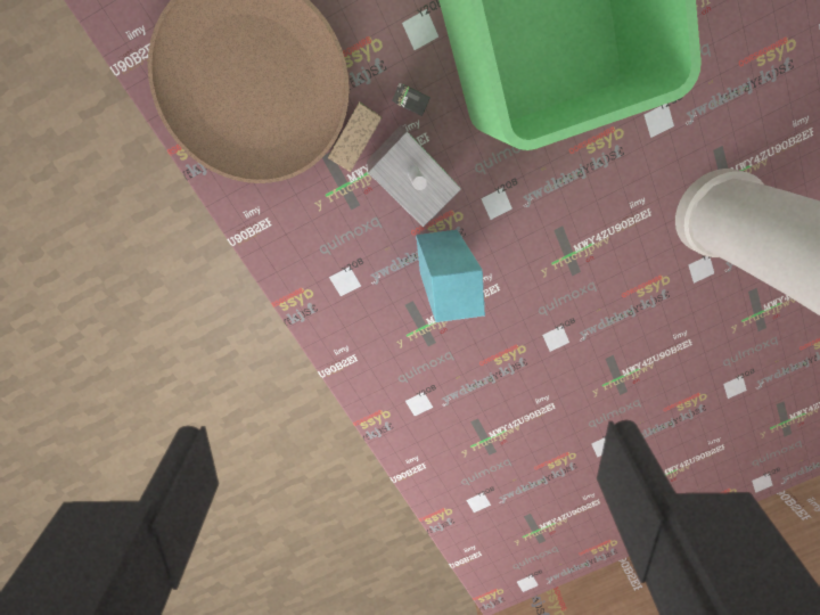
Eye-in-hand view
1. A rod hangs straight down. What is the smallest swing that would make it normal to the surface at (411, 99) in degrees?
0
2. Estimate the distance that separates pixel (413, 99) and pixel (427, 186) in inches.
3
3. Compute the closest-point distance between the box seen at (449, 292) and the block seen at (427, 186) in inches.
1
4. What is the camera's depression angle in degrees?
66
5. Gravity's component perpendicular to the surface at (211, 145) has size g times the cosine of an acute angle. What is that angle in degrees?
21
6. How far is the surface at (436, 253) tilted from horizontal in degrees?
90
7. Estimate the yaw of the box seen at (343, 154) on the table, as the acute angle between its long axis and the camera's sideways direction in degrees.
57
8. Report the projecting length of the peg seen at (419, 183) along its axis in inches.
2
